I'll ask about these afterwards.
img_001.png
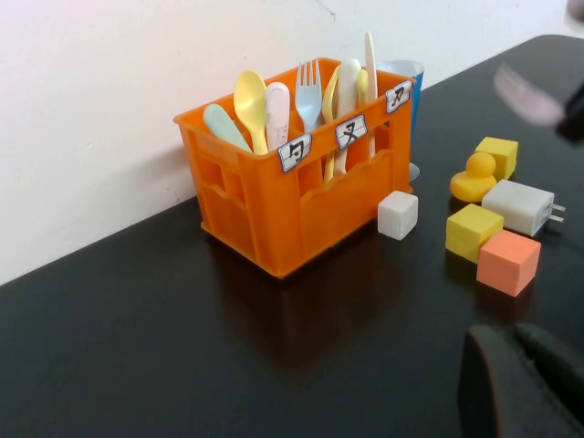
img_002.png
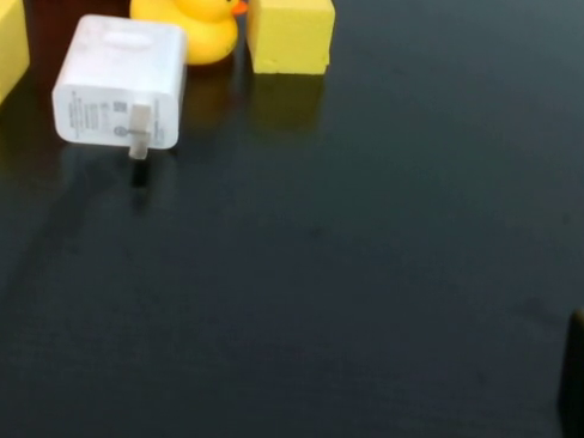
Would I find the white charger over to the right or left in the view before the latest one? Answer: Right
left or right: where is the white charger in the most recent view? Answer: Left
